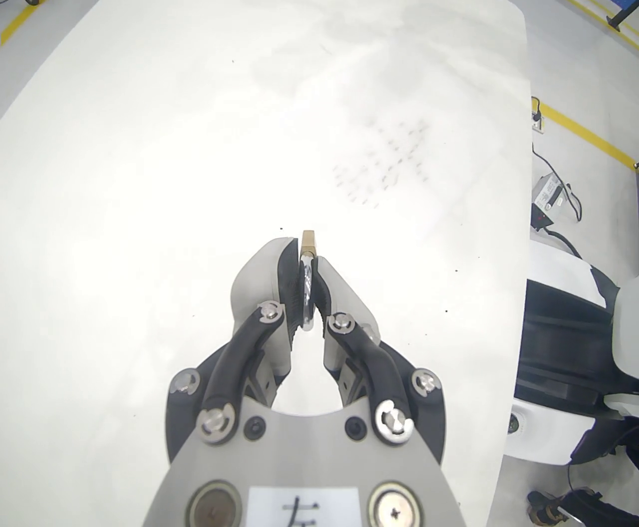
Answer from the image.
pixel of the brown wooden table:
can't see any brown wooden table
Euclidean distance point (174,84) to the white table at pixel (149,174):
108 mm
